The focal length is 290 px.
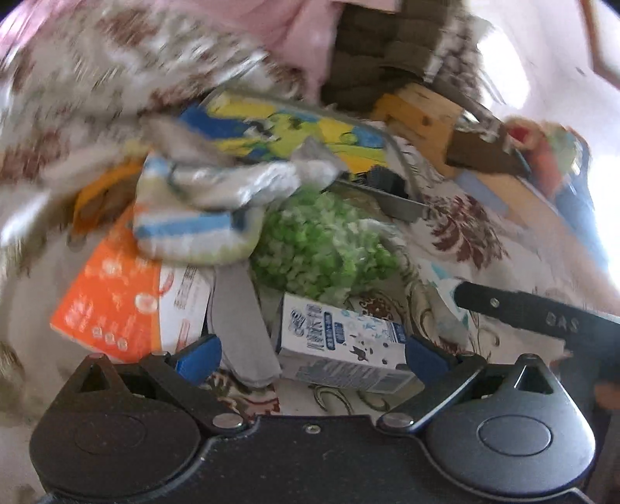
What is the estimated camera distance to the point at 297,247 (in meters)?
0.234

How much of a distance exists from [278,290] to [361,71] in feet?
2.213

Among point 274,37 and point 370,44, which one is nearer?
point 370,44

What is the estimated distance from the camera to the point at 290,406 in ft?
0.574

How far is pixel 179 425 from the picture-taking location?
5.3 centimetres

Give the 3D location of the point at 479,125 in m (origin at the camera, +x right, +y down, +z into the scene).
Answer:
(0.353, -0.303, 0.490)

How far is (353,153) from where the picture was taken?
48.0 centimetres

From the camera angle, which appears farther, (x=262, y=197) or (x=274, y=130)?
(x=274, y=130)

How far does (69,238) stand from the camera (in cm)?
15.9

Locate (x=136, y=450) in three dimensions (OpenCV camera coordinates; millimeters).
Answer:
(-37, 38, 42)

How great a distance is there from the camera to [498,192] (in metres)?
0.468

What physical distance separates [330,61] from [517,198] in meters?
0.571

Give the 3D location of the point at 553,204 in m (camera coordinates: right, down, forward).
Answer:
(0.452, -0.119, 0.395)

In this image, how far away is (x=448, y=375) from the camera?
0.079 m

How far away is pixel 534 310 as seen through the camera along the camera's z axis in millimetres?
132

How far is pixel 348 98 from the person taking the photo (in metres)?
0.682

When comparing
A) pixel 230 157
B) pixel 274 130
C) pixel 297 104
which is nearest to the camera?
pixel 230 157

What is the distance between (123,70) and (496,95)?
7.138 feet

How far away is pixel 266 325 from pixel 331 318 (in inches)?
1.90

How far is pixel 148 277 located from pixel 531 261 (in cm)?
43.7

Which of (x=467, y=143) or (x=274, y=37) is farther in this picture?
(x=274, y=37)

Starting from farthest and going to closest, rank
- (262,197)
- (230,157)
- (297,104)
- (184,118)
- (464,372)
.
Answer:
(297,104)
(184,118)
(230,157)
(262,197)
(464,372)

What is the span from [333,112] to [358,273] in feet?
1.308
